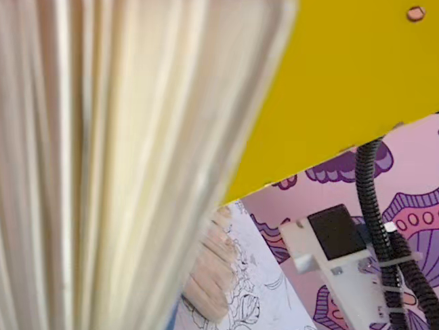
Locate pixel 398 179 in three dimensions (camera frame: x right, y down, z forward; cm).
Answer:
(18.2, 1.2, 60.4)

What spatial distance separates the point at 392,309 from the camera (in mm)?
339

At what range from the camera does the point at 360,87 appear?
222mm

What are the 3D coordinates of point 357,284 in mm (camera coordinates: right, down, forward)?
(79, 69, 342)

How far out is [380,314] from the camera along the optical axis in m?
0.34

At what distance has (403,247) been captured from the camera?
348 mm

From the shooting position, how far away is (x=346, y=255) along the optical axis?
34.5cm

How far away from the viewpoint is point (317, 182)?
63.9 cm

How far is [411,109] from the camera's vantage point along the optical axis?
0.720 feet

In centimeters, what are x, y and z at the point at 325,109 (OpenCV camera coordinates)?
(4.3, -2.4, 23.0)

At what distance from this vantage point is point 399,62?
0.703 ft

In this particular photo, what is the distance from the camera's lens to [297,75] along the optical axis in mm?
228
